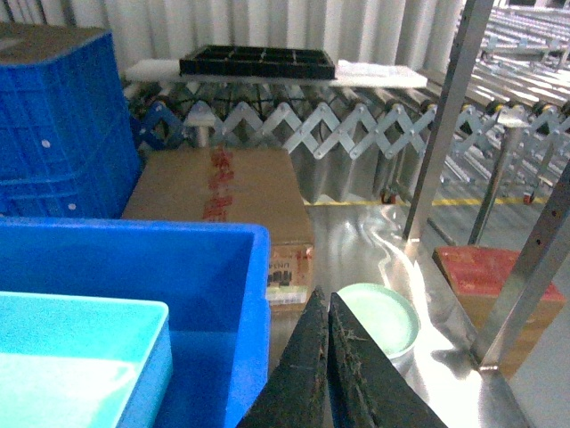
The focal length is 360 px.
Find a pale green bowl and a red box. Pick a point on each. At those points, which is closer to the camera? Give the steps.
Pale green bowl: pixel (379, 316), depth ≈ 76.1 cm
Red box: pixel (486, 267), depth ≈ 100.8 cm
Comparison: 76.1 < 100.8
Closer to the camera: pale green bowl
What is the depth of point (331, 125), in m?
1.039
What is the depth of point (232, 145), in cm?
104.0
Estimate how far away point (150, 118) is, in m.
1.002
